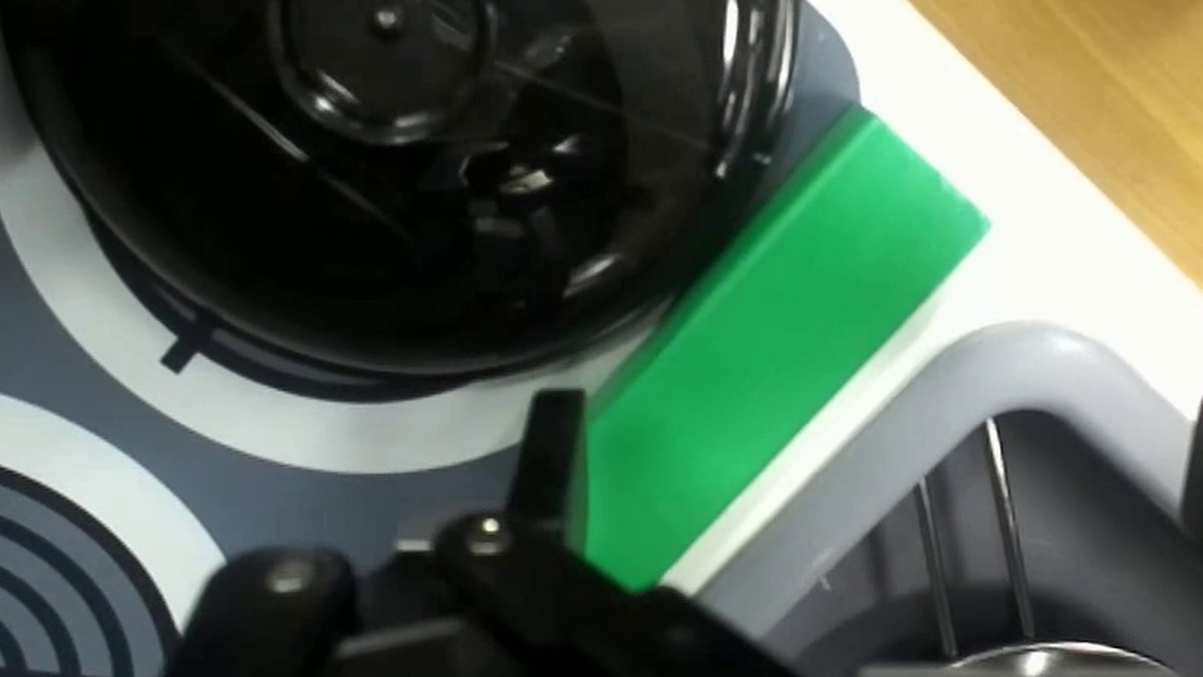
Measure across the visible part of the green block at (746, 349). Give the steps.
Actual span ≈ 3.0 cm
Edge pixels: (688, 297), (818, 413)
Apparent span = sqrt((818 - 688)^2 + (413 - 297)^2) = 174 px
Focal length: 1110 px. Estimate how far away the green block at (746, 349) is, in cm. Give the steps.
Distance from the camera = focal length * actual span / apparent span = 1110 * 3.0 / 174 = 19.1 cm
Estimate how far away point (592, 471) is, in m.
0.188
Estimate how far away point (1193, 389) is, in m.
0.209
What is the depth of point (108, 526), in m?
0.203
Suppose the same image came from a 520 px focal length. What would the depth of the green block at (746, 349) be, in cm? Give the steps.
Distance from the camera = focal length * actual span / apparent span = 520 * 3.0 / 174 = 9.0 cm
